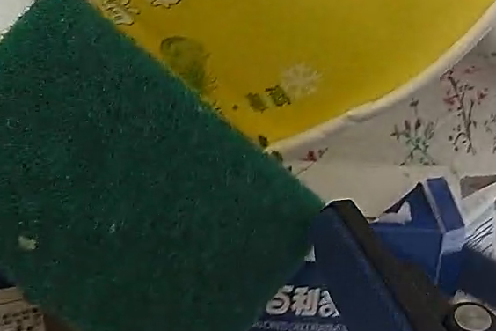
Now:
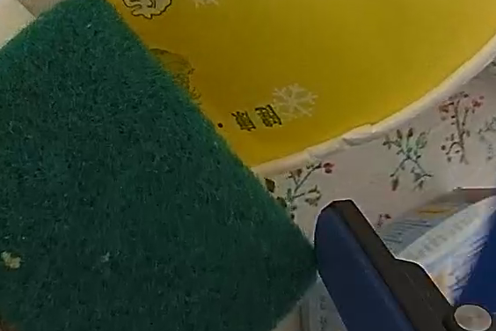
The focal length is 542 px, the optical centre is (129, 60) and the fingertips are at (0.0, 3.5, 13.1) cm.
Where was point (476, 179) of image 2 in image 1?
[483, 167]
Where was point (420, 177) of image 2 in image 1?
[429, 165]
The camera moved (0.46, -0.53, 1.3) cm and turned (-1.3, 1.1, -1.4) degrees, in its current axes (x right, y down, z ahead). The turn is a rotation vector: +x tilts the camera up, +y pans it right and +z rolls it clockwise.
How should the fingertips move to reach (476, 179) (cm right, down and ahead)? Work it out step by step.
Match in image 1: (483, 167)
Lens distortion: too large to triangulate
Depth ≈ 27.0 cm
Right of the camera ≈ 20.7 cm
Down from the camera ≈ 7.1 cm
Offset = (right, down, depth) - fingertips = (20.7, 7.1, 27.0) - (0.0, 3.5, 13.1) = (20.7, 3.6, 13.9) cm
Between the fingers? no
